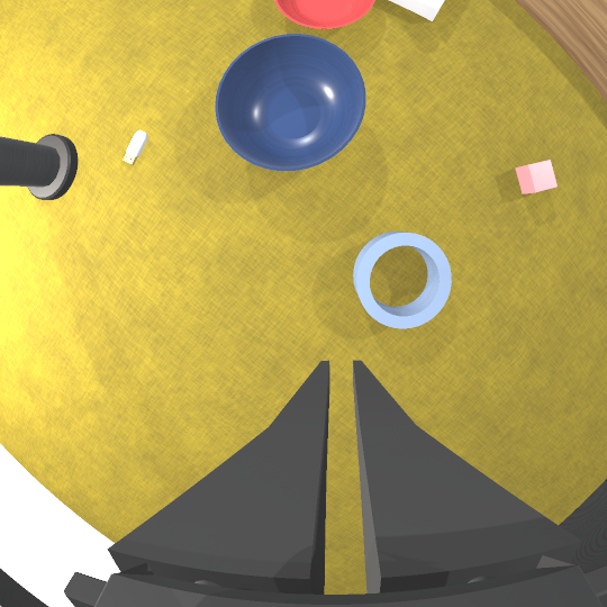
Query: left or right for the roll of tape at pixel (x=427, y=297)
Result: It's right for the roll of tape at pixel (x=427, y=297).
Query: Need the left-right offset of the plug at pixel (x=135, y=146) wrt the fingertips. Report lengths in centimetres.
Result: Roughly 25 centimetres left.
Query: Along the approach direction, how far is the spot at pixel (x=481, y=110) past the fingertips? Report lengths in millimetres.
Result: Roughly 300 millimetres.
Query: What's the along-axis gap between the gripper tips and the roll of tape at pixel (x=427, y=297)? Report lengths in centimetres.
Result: Roughly 26 centimetres ahead of the tips.
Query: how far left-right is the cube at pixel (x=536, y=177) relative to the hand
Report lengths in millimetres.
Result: 232 millimetres right to line up with the cube at pixel (x=536, y=177).
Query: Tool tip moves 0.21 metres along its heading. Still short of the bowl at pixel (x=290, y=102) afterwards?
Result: Yes
